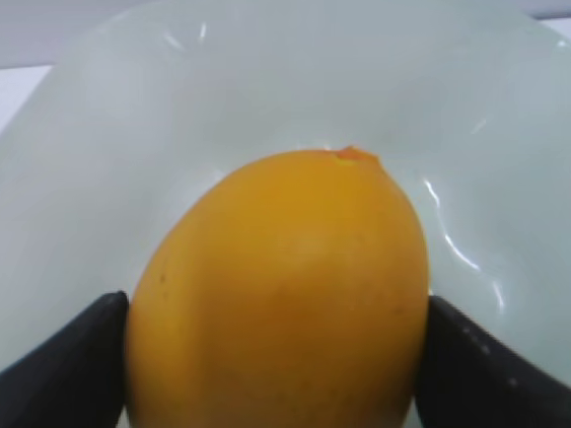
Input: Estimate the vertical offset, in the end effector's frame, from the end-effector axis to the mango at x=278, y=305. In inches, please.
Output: 1.0 inches up
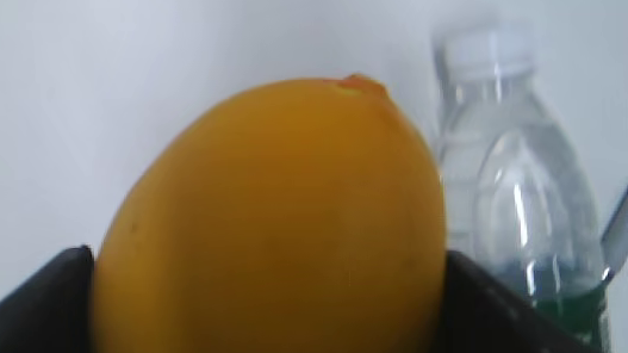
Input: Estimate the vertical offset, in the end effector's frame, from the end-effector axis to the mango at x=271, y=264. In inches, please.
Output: 0.9 inches up
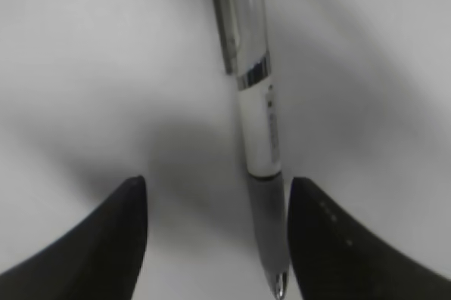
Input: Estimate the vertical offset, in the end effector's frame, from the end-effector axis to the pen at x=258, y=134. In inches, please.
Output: 0.9 inches up
